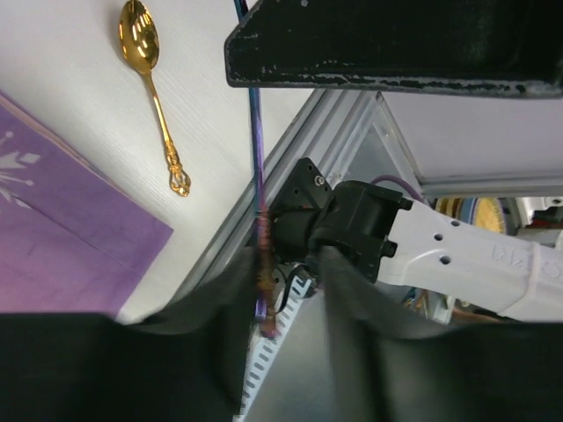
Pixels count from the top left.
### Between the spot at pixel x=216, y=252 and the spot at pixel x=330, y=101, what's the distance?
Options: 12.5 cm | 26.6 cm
26.6 cm

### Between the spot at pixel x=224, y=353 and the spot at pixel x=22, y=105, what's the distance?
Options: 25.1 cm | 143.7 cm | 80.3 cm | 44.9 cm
25.1 cm

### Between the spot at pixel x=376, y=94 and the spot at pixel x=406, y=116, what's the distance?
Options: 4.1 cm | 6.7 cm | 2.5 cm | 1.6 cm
6.7 cm

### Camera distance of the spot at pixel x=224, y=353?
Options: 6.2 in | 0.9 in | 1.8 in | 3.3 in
3.3 in

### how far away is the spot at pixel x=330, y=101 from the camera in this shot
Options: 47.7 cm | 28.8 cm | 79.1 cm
47.7 cm

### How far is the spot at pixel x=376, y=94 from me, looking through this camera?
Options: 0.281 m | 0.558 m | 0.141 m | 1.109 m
0.558 m

